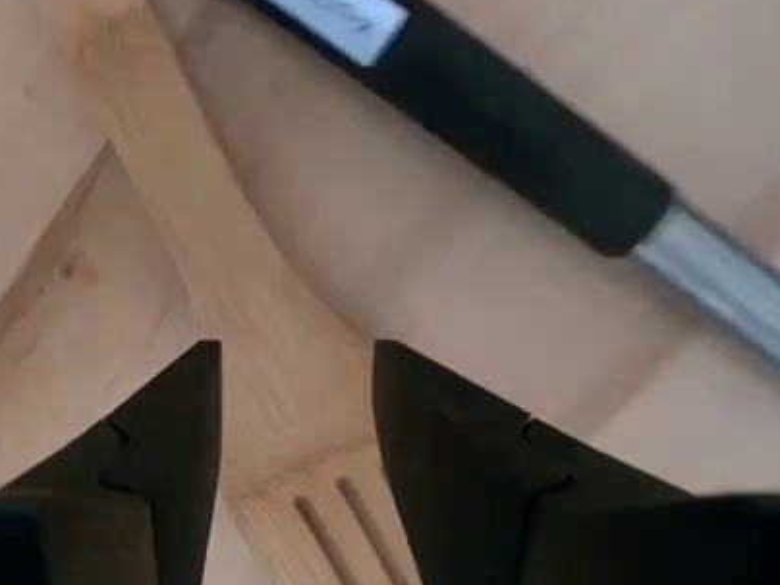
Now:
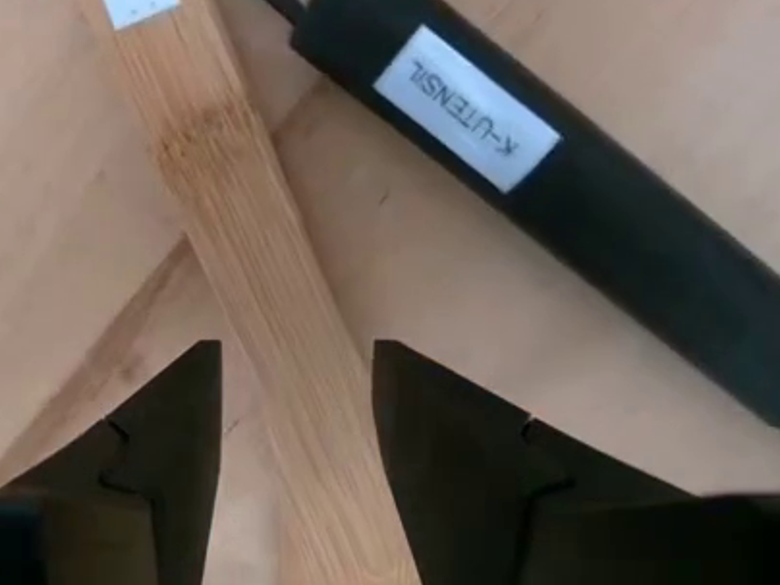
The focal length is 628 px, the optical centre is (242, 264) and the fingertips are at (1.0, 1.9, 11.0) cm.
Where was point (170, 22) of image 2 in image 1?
out of view
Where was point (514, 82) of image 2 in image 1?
out of view
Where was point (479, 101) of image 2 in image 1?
out of view
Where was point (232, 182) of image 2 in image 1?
[142, 81]
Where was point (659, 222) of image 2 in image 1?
[494, 81]
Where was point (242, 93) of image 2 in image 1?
[143, 1]
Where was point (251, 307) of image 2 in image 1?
[175, 207]
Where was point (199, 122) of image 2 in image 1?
[106, 27]
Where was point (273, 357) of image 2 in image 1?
[198, 253]
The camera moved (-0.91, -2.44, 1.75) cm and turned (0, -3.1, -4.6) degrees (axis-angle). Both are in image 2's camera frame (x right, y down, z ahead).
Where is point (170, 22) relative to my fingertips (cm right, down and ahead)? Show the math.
Match in image 1: out of view, so can't triangulate
Depth: about 10.6 cm
Right of the camera = (x - centre x) * depth / focal length = (170 - 242) * 10.6 / 628 = -1.2 cm
Down from the camera = (y - centre y) * depth / focal length = (22 - 264) * 10.6 / 628 = -4.1 cm
Offset = (right, down, depth) - fingertips = (-1.2, -4.1, 10.6) - (1.0, 1.9, 11.0) = (-2.2, -6.0, -0.4) cm
Is that point where the fingertips would close? no
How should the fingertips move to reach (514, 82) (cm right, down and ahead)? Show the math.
Match in image 1: out of view, so can't triangulate
Depth: about 9.9 cm
Right of the camera = (x - centre x) * depth / focal length = (514 - 242) * 9.9 / 628 = 4.3 cm
Down from the camera = (y - centre y) * depth / focal length = (82 - 264) * 9.9 / 628 = -2.9 cm
Offset = (right, down, depth) - fingertips = (4.3, -2.9, 9.9) - (1.0, 1.9, 11.0) = (3.3, -4.8, -1.1) cm
Is that point where the fingertips would close? no
